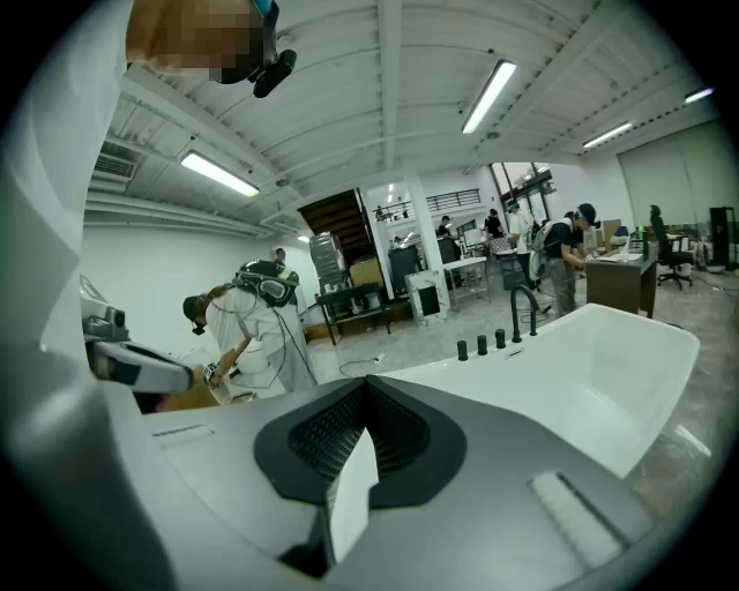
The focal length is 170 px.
Locate a person and estimate the distance from the camera (meters).
(249, 328), 0.96 m

Which of the spot at pixel (377, 342) and the spot at pixel (277, 323) is at the front, depth-wise?
the spot at pixel (277, 323)

